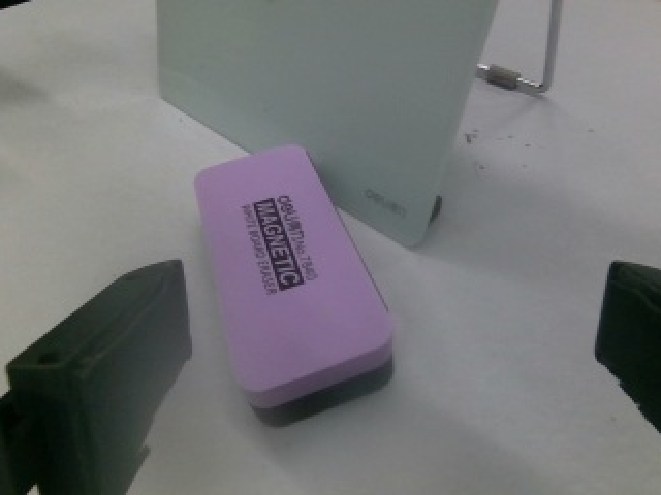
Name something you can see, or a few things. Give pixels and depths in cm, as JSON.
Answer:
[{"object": "eraser", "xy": [290, 275], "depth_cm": 15.3}, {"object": "whiteboard", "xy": [327, 93], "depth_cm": 19.6}]

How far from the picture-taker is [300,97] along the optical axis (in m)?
0.209

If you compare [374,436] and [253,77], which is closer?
[374,436]

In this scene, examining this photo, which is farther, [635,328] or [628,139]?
[628,139]

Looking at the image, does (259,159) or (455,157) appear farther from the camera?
(455,157)

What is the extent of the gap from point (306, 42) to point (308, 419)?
0.505ft

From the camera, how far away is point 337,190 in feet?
0.694

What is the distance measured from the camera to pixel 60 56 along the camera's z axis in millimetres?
362

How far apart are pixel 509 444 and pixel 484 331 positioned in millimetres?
40

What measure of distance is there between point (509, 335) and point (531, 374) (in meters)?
0.016

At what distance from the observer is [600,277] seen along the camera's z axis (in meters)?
0.170

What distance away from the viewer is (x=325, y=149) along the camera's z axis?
208 millimetres

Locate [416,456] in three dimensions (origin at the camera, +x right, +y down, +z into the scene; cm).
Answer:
(2.7, 6.5, 13.7)

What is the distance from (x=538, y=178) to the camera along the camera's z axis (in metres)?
0.209

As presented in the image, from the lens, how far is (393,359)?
0.523ft

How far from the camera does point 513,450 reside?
134 mm

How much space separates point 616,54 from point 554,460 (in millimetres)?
259

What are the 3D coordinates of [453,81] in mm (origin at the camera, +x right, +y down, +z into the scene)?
(43, -58, 153)
